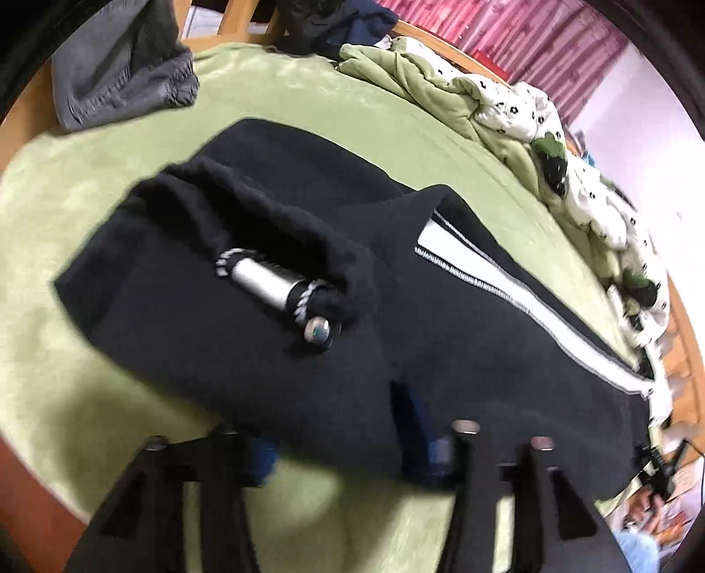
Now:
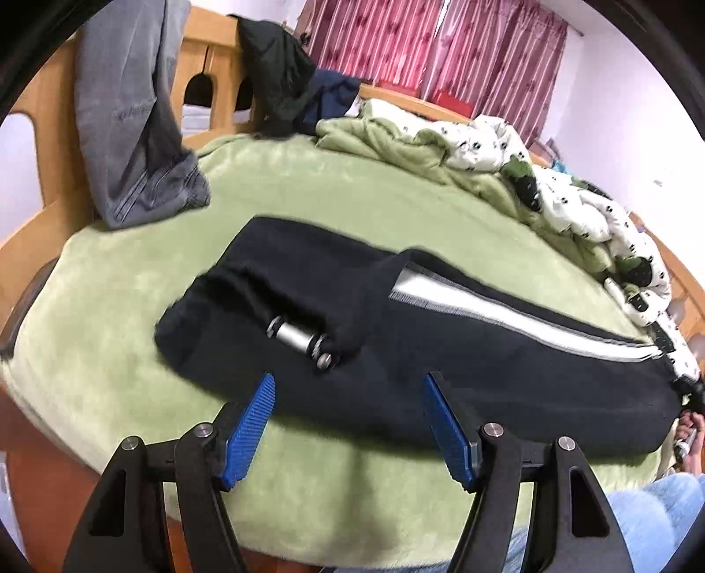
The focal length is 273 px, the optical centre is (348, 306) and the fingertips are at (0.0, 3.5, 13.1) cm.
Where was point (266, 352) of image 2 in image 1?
[218, 308]
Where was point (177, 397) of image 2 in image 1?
[86, 380]
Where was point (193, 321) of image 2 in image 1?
[114, 255]
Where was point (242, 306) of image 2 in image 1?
[190, 231]
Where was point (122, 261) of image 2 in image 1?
[61, 170]
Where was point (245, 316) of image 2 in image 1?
[193, 248]
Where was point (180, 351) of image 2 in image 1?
[93, 303]
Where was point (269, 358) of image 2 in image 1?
[221, 318]
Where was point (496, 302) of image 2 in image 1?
[521, 284]
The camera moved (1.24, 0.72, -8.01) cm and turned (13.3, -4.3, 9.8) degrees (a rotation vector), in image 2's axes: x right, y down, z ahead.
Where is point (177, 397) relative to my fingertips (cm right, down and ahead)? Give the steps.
Match in image 1: (86, 380)
Lens distortion: too large to triangulate
Depth ≈ 15.0 cm
Right of the camera ≈ -11.5 cm
Down from the camera ≈ 6.2 cm
From the fingertips = (right, down, depth) - fingertips = (-11.5, 6.2, 15.0) - (0.0, 3.5, 13.1) = (-11.5, 2.7, 1.9) cm
Would the fingertips close on that exact spot? no
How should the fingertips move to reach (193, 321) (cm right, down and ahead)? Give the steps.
Match in image 1: (114, 255)
Lens distortion: too large to triangulate
Depth ≈ 17.8 cm
Right of the camera ≈ -11.4 cm
Down from the camera ≈ 1.1 cm
From the fingertips = (right, down, depth) - fingertips = (-11.4, 1.1, 17.8) - (0.0, 3.5, 13.1) = (-11.4, -2.4, 4.7) cm
Would the fingertips close on that exact spot? no
